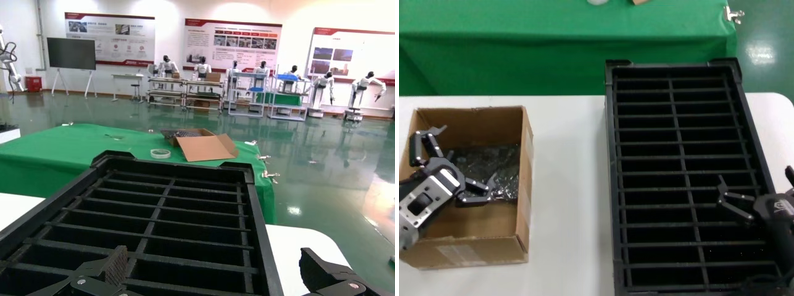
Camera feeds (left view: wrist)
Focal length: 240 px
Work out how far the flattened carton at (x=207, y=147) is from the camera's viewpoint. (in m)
0.99

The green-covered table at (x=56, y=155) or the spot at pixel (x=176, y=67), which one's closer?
green-covered table at (x=56, y=155)

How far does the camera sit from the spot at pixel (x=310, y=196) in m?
2.50

